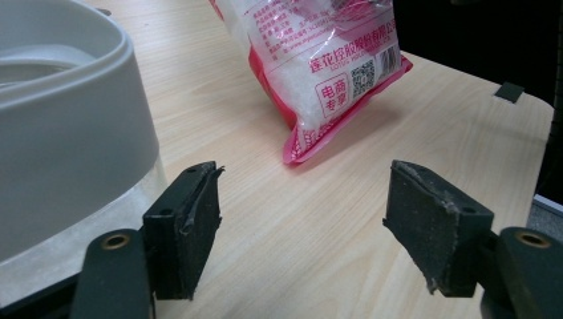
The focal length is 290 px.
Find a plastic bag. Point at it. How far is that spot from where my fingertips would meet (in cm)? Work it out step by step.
Where the fingertips would meet: pixel (306, 178), depth ~ 11.4 cm
Plastic bag: pixel (319, 44), depth ~ 20.2 cm
Ahead = object depth - fingertip depth = 20.2 - 11.4 = 8.8 cm
Right of the fingertips ~ 1.7 cm
Down from the fingertips ~ -8.9 cm
Straight-line distance = sqrt(ahead**2 + right**2 + down**2) = sqrt(8.8**2 + 1.7**2 + (-8.9)**2) = 12.6 cm
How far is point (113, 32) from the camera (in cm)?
8.9
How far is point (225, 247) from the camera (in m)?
0.15
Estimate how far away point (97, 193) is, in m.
0.07
